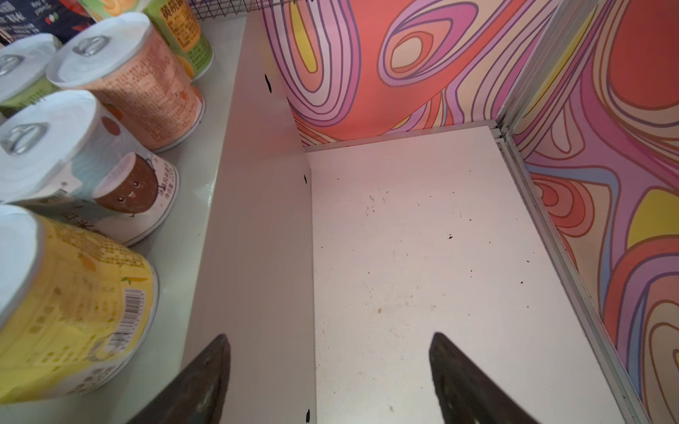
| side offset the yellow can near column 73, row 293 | left 0.11 metres |
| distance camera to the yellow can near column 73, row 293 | 0.10 metres |
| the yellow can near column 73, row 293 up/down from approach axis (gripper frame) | up 0.01 metres |
